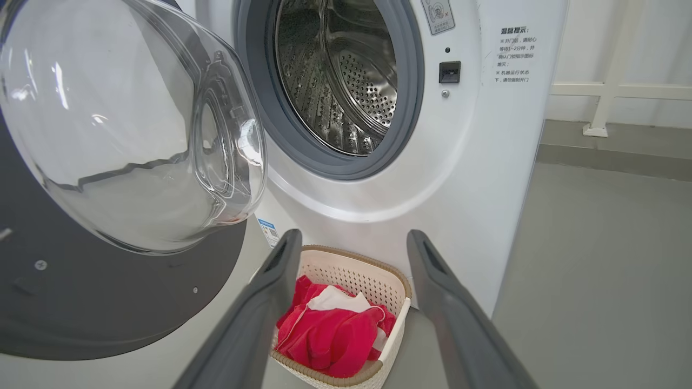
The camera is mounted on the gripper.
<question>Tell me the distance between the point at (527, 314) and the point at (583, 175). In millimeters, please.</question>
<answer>They're about 650 millimeters apart.</answer>
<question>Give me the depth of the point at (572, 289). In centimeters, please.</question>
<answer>Close to 55.6 centimeters.</answer>
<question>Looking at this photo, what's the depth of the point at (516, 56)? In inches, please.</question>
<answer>Its depth is about 9.6 inches.</answer>
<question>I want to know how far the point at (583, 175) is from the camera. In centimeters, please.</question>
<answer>It's roughly 88.2 centimeters from the lens.</answer>
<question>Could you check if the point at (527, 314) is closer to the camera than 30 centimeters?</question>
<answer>no</answer>
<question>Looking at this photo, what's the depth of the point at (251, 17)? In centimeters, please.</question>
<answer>About 41.6 centimeters from the camera.</answer>
